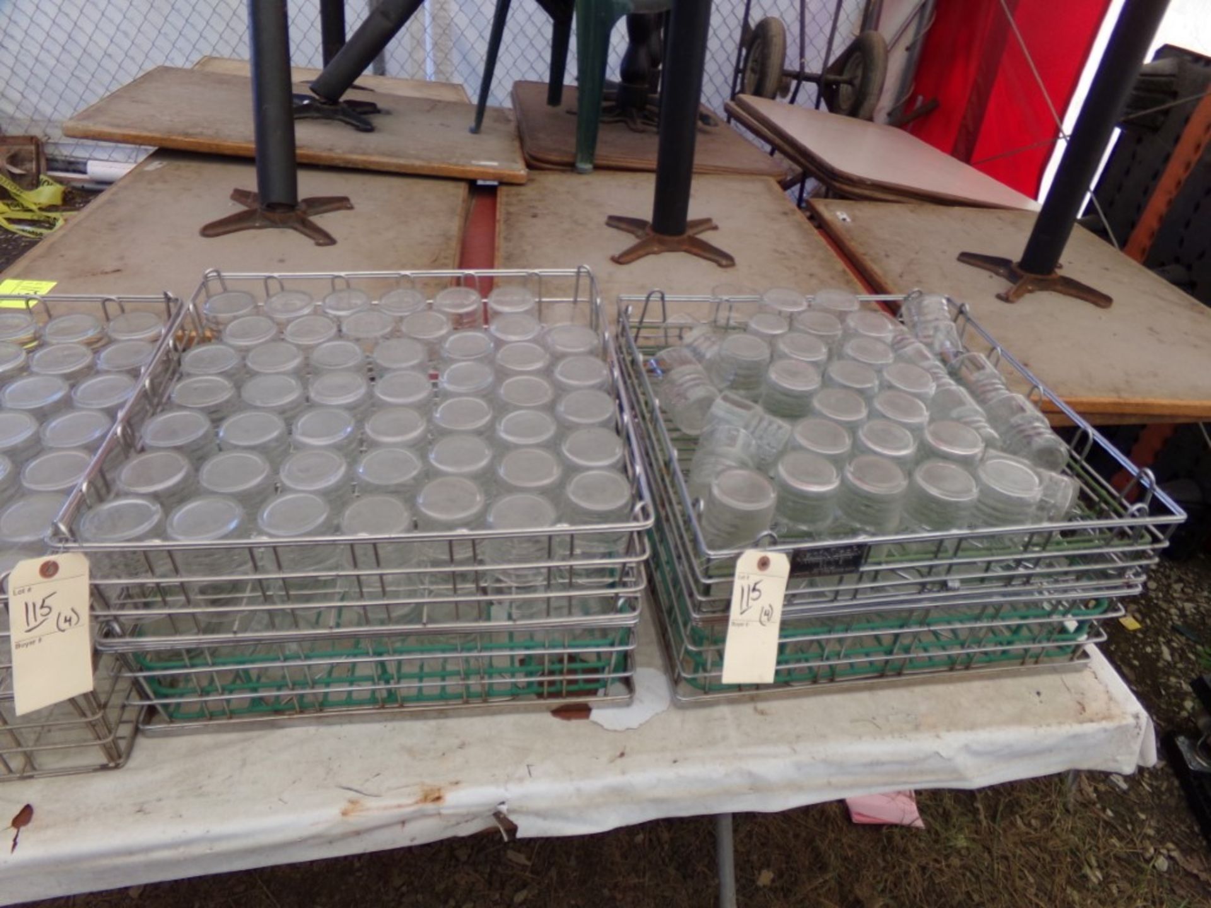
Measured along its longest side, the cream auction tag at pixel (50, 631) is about 119 mm.
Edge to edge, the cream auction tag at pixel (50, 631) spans 64 mm.
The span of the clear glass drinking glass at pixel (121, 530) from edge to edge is 73 mm.
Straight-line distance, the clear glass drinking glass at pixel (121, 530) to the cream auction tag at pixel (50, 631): 99 mm.
